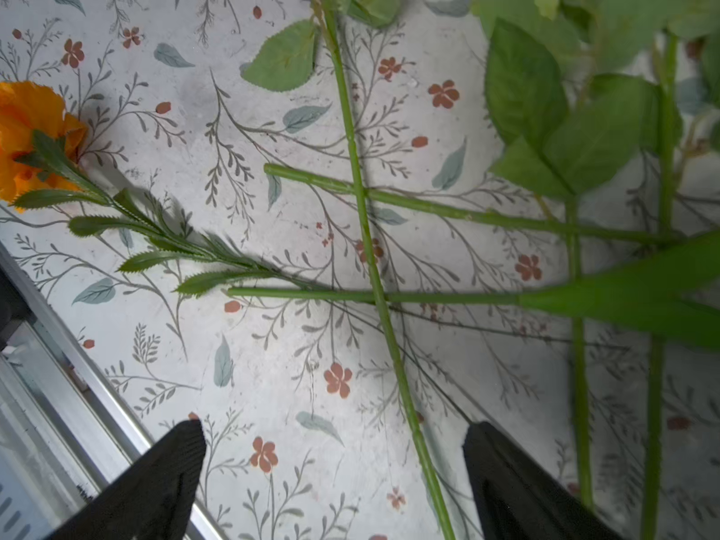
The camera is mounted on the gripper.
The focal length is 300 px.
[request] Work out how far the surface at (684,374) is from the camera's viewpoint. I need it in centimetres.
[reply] 17.1 cm
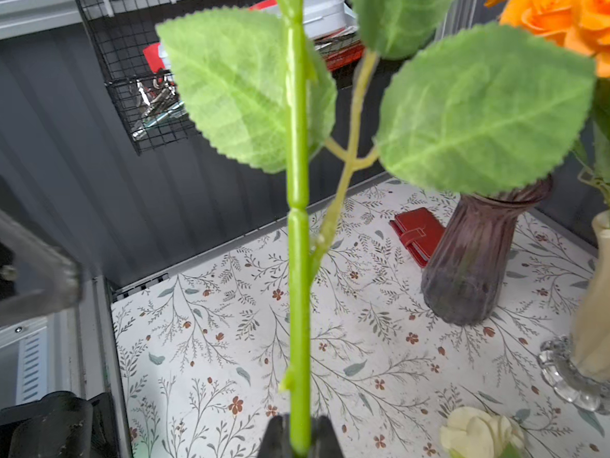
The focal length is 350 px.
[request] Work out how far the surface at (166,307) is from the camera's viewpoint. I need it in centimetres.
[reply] 55.1 cm
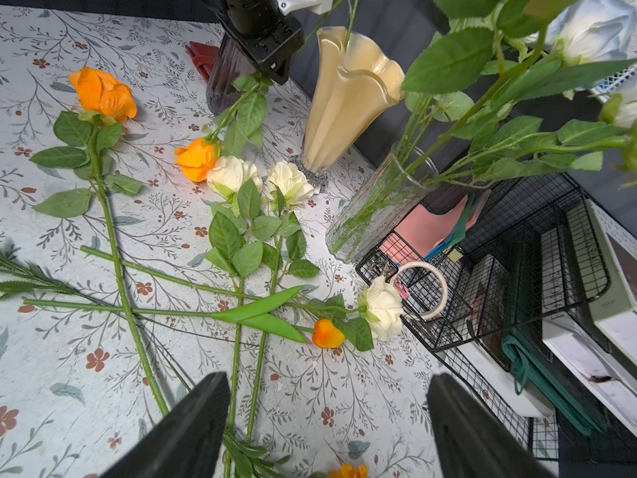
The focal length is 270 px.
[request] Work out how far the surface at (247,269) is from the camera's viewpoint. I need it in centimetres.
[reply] 36.1 cm
